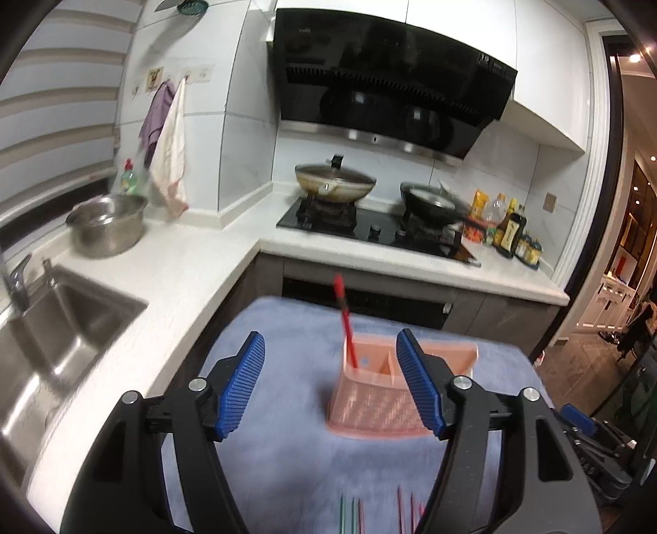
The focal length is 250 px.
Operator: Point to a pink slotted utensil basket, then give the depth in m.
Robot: 382,394, 0.252 m
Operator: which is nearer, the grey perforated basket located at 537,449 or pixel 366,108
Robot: no grey perforated basket visible
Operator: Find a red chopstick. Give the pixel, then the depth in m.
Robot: 344,321, 0.284 m
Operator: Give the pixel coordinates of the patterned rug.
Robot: not visible
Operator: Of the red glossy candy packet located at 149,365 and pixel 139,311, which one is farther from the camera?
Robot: red glossy candy packet not visible
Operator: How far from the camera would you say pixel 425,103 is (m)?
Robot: 0.820
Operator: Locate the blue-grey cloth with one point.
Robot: 288,452
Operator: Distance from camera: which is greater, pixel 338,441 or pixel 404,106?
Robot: pixel 404,106
